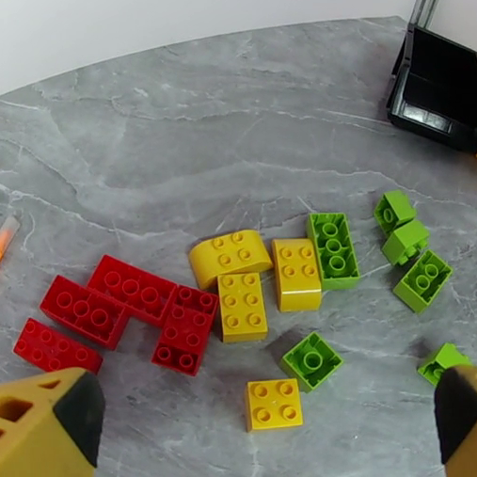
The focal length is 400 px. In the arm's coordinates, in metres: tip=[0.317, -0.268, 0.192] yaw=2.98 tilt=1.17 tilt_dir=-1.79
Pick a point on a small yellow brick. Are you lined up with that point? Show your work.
Small yellow brick: pixel (275, 404)
Going straight down, the gripper lands at: (236, 441)
Offset right in the image ≈ 0.021 m
Offset up in the image ≈ 0.023 m
Image right, in the arm's axes = (cos(yaw), sin(yaw)) = (cos(2.98), sin(2.98)) = (-0.987, 0.161)
Image up, in the arm's axes = (-sin(yaw), cos(yaw)) = (-0.161, -0.987)
Move = offset right · image right + offset up · image up = 0.021 · (-0.987, 0.161) + 0.023 · (-0.161, -0.987) = (-0.024, -0.019) m
Target = tip + move = (0.317, -0.268) + (-0.024, -0.019) = (0.293, -0.287) m
Length of the move = √((-0.024)² + (-0.019)²) = 0.031 m
Lined up (within 0.02 m)? 0.031 ≥ 0.02, so no
